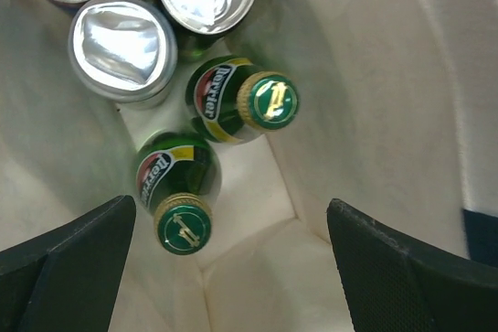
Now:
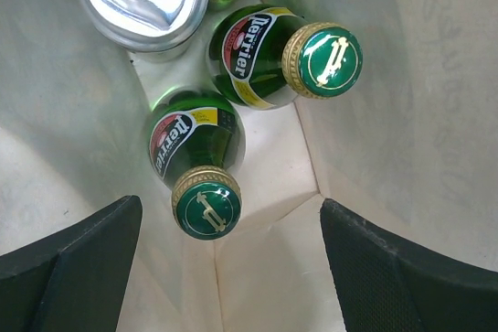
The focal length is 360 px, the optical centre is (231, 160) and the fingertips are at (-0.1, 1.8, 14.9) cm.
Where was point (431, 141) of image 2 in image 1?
[373, 159]
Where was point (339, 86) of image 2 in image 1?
[282, 120]
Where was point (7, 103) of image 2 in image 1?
[21, 145]
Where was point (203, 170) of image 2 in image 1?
[178, 196]
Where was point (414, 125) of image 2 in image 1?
[359, 148]
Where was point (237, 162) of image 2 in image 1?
[212, 191]
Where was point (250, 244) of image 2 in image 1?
[235, 269]
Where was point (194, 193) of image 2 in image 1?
[170, 215]
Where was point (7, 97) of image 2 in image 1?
[21, 140]
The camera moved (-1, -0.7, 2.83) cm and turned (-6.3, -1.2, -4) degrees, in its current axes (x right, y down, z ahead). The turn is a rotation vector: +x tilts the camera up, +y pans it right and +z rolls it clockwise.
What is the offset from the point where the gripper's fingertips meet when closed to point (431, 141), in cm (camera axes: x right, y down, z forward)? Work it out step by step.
In image 1: (373, 159)
Lens distortion: small
Corrected for the turn = (373, 159) rotated by (6.3, 1.2, 4) degrees = (384, 129)
Disparity in x = 384 - 431 = -47 px
Pixels from centre = 384 - 231 = 153 px
Depth = (focal length * move right - pixels from centre * move ahead) / disparity = (360 * (-1) - 153 * 2.83) / (-47) = (-360 - 432.99) / (-47) = -792.99 / (-47) = 16.9 cm
Right of the camera = (x - centre x) * depth / focal length = (431 - 231) * 16.9 / 360 = 9.4 cm
Down from the camera = (y - centre y) * depth / focal length = (141 - 160) * 16.9 / 360 = -0.9 cm
Offset = (right, down, depth) - fingertips = (9.4, -0.9, 16.9) - (-0.1, 1.8, 14.9) = (9.5, -2.7, 2.0) cm
Would closing now pinch that exact spot? no
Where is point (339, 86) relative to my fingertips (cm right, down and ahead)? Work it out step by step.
In image 1: (282, 120)
Lens distortion: small
Corrected for the turn = (282, 120) rotated by (6.3, 1.2, 4) degrees = (295, 83)
Disparity in x = 295 - 339 = -44 px
Pixels from centre = 295 - 231 = 64 px
Depth = (focal length * move right - pixels from centre * move ahead) / disparity = (360 * (-1) - 64 * 2.83) / (-44) = (-360 - 181.12) / (-44) = -541.12 / (-44) = 12.3 cm
Right of the camera = (x - centre x) * depth / focal length = (339 - 231) * 12.3 / 360 = 3.7 cm
Down from the camera = (y - centre y) * depth / focal length = (86 - 160) * 12.3 / 360 = -2.5 cm
Offset = (right, down, depth) - fingertips = (3.7, -2.5, 12.3) - (-0.1, 1.8, 14.9) = (3.8, -4.3, -2.6) cm
Would closing now pinch that exact spot? no
